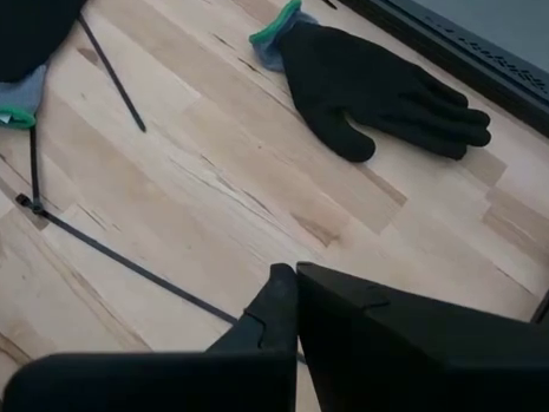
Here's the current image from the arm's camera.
<question>I'm trying to tell which is farther from the camera, the spot at 84,293 or the spot at 141,104.</question>
<answer>spot at 141,104</answer>
<question>I'm trying to tell which is farther from the camera, the spot at 146,270 or the spot at 350,54.</question>
<answer>spot at 350,54</answer>
<question>I'm trying to tell which is farther from the camera, the spot at 2,236 or the spot at 202,28.</question>
<answer>spot at 202,28</answer>
